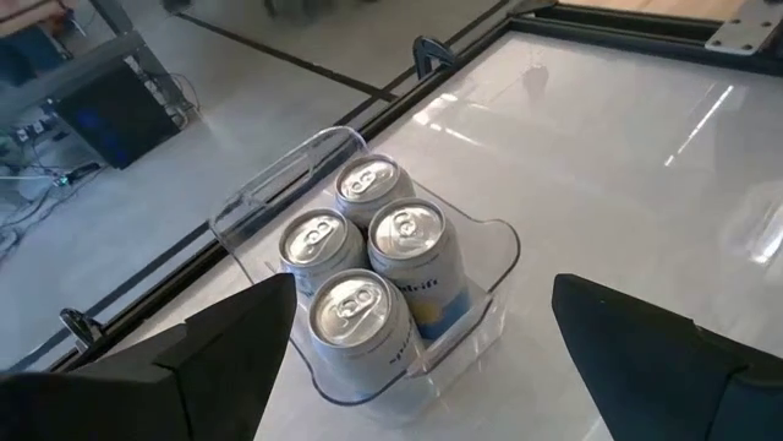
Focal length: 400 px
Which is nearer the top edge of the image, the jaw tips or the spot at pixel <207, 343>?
the jaw tips
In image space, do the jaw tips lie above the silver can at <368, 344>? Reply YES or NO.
YES
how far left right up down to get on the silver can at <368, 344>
2.6 cm left and 9.5 cm down
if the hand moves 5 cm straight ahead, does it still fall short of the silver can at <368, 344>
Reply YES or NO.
YES
